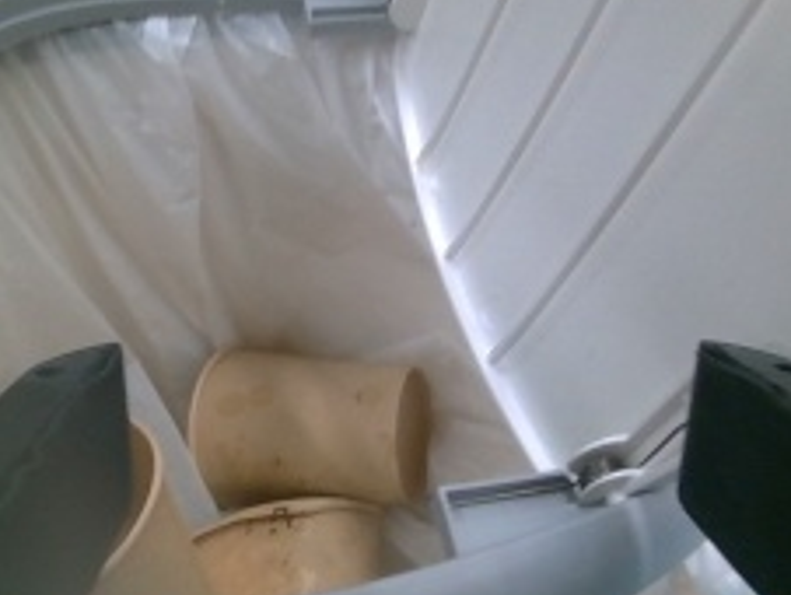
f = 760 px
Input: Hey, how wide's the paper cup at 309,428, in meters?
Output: roughly 0.053 m
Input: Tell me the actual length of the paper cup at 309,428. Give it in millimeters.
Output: I'd guess 93 mm.
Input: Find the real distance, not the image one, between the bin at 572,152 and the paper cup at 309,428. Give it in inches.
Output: Straight line: 6.6 in.
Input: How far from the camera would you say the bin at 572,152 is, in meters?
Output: About 0.146 m from the camera.
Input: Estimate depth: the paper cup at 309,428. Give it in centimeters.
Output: Estimated at 28.8 cm.
